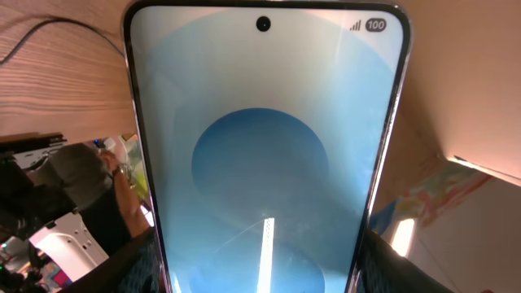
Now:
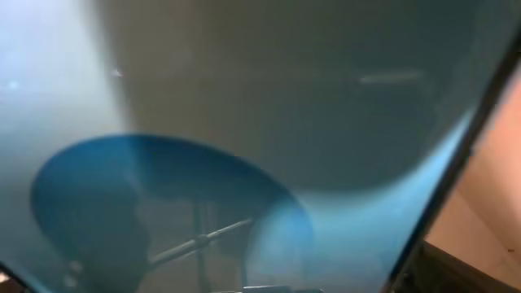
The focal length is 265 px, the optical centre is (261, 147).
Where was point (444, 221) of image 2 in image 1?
hidden
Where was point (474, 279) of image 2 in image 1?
on the gripper
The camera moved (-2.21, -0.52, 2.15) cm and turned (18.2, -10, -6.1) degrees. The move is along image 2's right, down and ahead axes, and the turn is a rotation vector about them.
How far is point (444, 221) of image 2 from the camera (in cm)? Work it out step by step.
Same point in image 1: hidden, so can't triangulate
Estimated depth ≈ 77.8 cm
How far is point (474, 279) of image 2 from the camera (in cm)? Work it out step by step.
Same point in image 1: it moves with the camera, so can't triangulate
Estimated depth ≈ 6.1 cm
